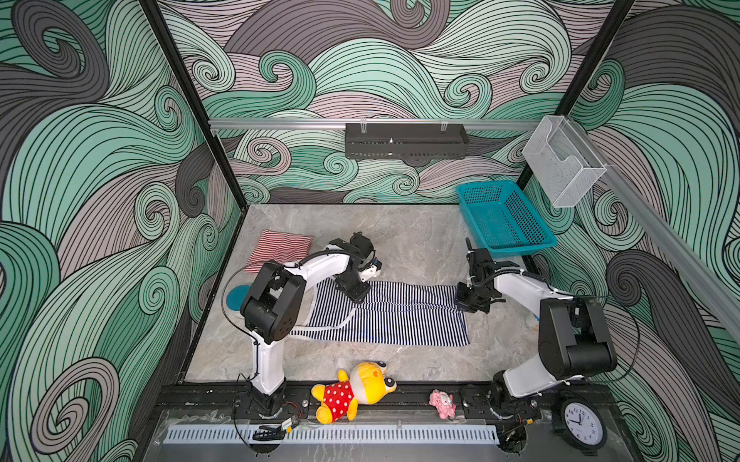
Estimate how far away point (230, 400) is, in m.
0.738
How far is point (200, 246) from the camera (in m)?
0.968
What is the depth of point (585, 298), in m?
0.482
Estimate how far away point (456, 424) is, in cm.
71.9
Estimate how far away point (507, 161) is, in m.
1.114
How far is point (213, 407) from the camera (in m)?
0.751
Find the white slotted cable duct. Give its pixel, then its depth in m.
(383, 434), 0.710 m
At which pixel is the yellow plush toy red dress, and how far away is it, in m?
(369, 381), 0.721 m
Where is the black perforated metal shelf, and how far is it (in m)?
(368, 141), 0.970 m
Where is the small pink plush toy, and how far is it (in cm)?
(443, 402), 71.9 cm
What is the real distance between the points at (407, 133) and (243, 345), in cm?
87.1
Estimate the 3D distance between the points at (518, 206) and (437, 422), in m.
0.845
